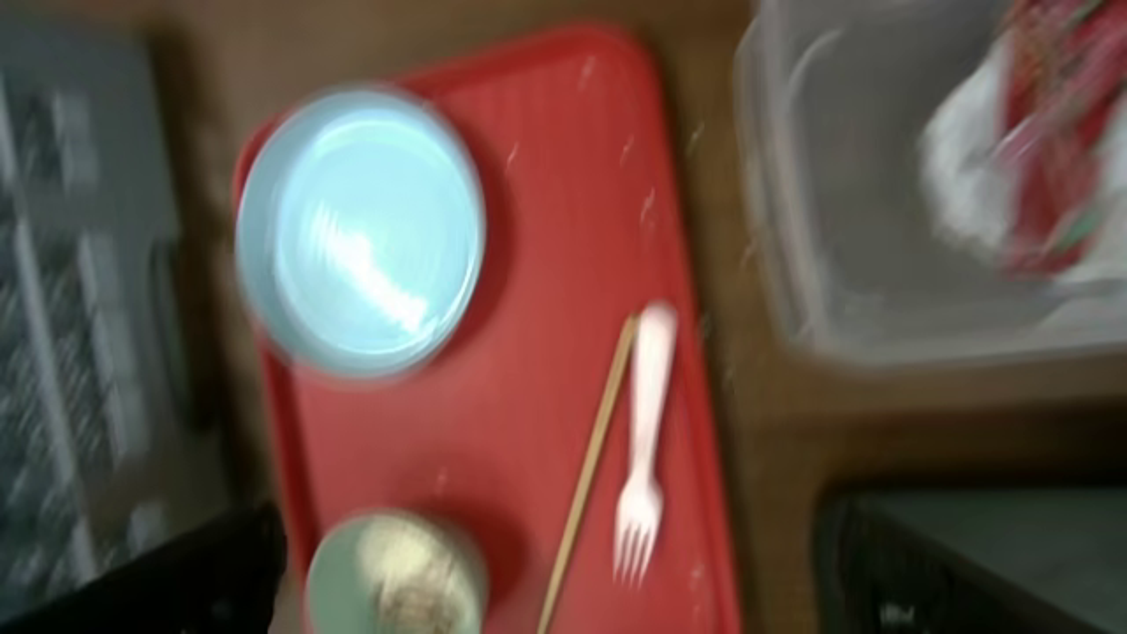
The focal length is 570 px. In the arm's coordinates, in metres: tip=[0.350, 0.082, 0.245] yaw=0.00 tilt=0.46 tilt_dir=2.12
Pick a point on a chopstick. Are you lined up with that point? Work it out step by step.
Chopstick: pixel (620, 360)
Spot straight below the gripper: (665, 357)
Error right in the image ≈ -0.028 m
Error up in the image ≈ -0.003 m
Image right, in the arm's axes = (cos(yaw), sin(yaw)) = (cos(0.00), sin(0.00)) = (1.000, 0.000)
Image up, in the arm's axes = (-sin(yaw), cos(yaw)) = (0.000, 1.000)
Move = error right * image right + error up * image up = -0.028 * (1.000, 0.000) + (-0.003) * (0.000, 1.000) = (-0.028, -0.003) m
New position = tip + move = (0.350, 0.082) + (-0.028, -0.003) = (0.322, 0.079) m
Length of the move = sqrt((-0.028)^2 + (-0.003)^2) = 0.028 m
Lined up (within 0.02 m)? 0.028 >= 0.02, so no
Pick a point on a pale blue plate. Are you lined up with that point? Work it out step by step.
Pale blue plate: pixel (361, 213)
Spot straight below the gripper: (665, 357)
Error right in the image ≈ -0.205 m
Error up in the image ≈ 0.089 m
Image right, in the arm's axes = (cos(yaw), sin(yaw)) = (cos(0.00), sin(0.00)) = (1.000, 0.000)
Image up, in the arm's axes = (-sin(yaw), cos(yaw)) = (0.000, 1.000)
Move = error right * image right + error up * image up = -0.205 * (1.000, 0.000) + 0.089 * (0.000, 1.000) = (-0.205, 0.089) m
New position = tip + move = (0.350, 0.082) + (-0.205, 0.089) = (0.145, 0.171) m
Length of the move = sqrt((-0.205)^2 + 0.089^2) = 0.223 m
Lined up (within 0.02 m)? 0.223 >= 0.02, so no
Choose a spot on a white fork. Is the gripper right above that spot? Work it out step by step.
White fork: pixel (640, 501)
Spot straight below the gripper: (665, 357)
Error right in the image ≈ -0.014 m
Error up in the image ≈ -0.087 m
Image right, in the arm's axes = (cos(yaw), sin(yaw)) = (cos(0.00), sin(0.00)) = (1.000, 0.000)
Image up, in the arm's axes = (-sin(yaw), cos(yaw)) = (0.000, 1.000)
Move = error right * image right + error up * image up = -0.014 * (1.000, 0.000) + (-0.087) * (0.000, 1.000) = (-0.014, -0.087) m
New position = tip + move = (0.350, 0.082) + (-0.014, -0.087) = (0.336, -0.005) m
Length of the move = sqrt((-0.014)^2 + (-0.087)^2) = 0.088 m
Lined up (within 0.02 m)? 0.088 >= 0.02, so no
